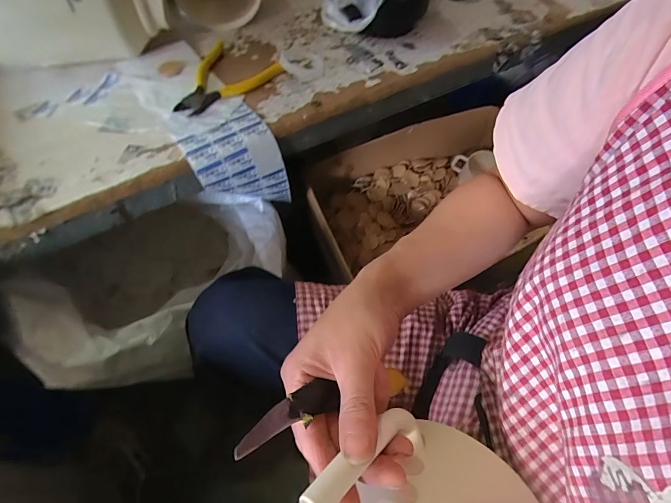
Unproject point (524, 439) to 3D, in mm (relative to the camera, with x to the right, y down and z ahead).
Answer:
(128, 128, 248)

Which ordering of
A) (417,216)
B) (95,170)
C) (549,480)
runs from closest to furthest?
(549,480), (95,170), (417,216)

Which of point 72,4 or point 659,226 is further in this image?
point 72,4

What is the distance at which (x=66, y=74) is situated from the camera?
1.746 feet

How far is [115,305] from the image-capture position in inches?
26.90

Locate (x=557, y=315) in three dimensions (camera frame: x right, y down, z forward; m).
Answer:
(0.129, 0.037, 0.212)

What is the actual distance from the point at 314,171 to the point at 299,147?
0.190 metres

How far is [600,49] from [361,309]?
246 millimetres

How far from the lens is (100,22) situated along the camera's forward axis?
0.475 metres

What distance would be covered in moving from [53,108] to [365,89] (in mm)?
413

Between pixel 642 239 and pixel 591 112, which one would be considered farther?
pixel 591 112

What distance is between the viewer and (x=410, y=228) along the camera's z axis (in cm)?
71.7

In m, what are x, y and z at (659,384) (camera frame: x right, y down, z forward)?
(0.147, 0.060, 0.166)

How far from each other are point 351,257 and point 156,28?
18.60 inches

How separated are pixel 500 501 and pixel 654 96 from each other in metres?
0.250

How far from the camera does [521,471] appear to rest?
0.819ft

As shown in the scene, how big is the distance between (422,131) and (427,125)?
1.3 centimetres

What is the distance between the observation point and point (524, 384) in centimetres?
24.8

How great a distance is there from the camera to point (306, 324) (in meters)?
0.389

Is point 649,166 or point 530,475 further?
point 530,475

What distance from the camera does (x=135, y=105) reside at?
0.484 metres

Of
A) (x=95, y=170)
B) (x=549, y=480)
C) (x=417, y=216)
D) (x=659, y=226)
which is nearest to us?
(x=659, y=226)

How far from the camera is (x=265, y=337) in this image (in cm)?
37.9
